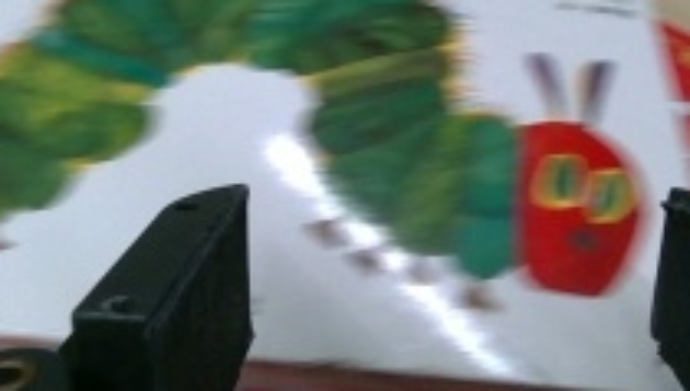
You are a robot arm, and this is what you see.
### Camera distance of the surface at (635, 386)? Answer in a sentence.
The z-distance from the camera to the surface at (635, 386) is 11.9 centimetres.

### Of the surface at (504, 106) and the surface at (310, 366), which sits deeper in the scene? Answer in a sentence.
Between the surface at (504, 106) and the surface at (310, 366), the object deeper in the scene is the surface at (504, 106).

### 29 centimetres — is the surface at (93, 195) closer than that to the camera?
yes

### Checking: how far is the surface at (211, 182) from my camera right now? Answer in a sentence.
The camera sees the surface at (211, 182) at a depth of 14.1 centimetres.

